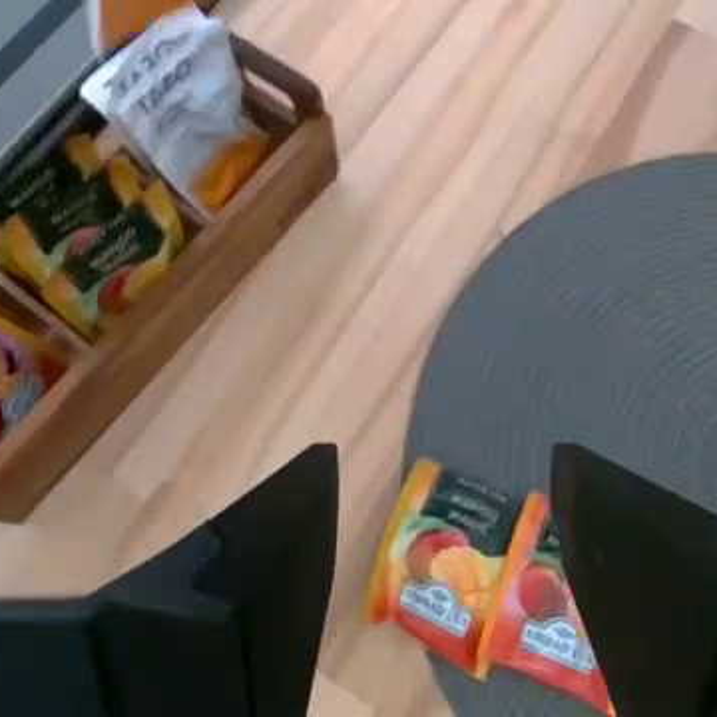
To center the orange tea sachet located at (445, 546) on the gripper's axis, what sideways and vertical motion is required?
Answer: Right: 0.6 inches and down: 4.7 inches.
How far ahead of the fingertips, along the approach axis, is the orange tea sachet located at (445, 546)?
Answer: 5.7 inches.
